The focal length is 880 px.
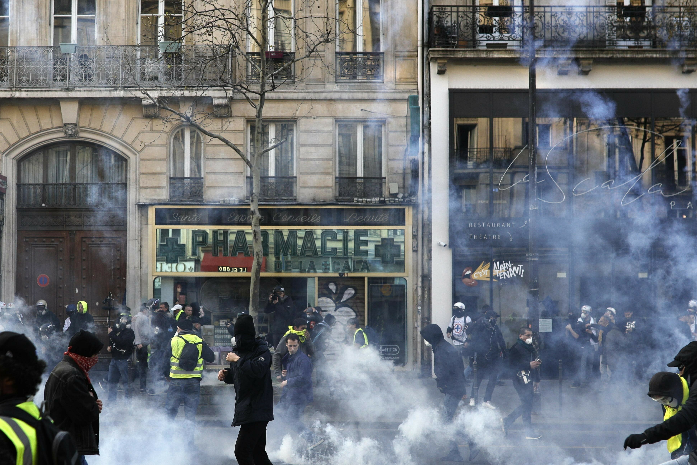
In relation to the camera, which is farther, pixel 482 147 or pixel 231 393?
pixel 482 147

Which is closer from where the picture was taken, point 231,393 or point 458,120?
point 231,393

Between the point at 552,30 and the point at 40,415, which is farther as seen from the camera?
the point at 552,30

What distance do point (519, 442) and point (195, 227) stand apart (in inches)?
449

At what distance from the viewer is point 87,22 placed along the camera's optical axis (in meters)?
20.8

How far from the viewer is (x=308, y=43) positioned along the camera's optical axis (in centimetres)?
2076

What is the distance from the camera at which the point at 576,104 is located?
20.5m

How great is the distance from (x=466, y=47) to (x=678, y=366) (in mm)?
16131

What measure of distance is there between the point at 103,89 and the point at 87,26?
165 cm

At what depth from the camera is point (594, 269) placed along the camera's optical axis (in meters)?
19.8

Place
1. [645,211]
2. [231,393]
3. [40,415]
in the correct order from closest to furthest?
[40,415] → [231,393] → [645,211]

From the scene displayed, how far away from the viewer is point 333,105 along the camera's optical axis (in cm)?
2120

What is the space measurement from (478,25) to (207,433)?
13081 mm

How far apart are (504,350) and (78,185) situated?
12436mm

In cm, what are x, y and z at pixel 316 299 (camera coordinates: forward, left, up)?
(2067, 77, -158)

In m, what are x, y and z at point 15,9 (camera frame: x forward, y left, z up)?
(20.58, 7.94, 5.32)

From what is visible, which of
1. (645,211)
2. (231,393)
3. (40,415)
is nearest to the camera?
(40,415)

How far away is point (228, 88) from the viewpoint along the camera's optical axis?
794 inches

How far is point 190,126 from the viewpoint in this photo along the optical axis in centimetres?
2090

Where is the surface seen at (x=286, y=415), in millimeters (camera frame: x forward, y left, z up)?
(11103, 793, -2347)

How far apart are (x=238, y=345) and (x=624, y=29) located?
15950 mm

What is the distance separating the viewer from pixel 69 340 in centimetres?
1340

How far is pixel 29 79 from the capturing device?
20.6 metres
